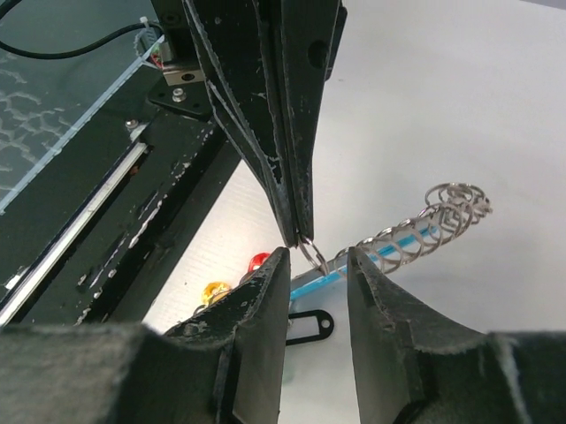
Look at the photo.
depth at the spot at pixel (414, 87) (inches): 15.4
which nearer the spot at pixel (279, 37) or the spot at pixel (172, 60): spot at pixel (279, 37)
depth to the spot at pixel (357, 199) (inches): 12.9
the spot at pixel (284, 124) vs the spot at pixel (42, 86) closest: spot at pixel (284, 124)
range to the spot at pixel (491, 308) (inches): 10.6
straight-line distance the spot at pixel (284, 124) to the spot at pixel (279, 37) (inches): 1.2
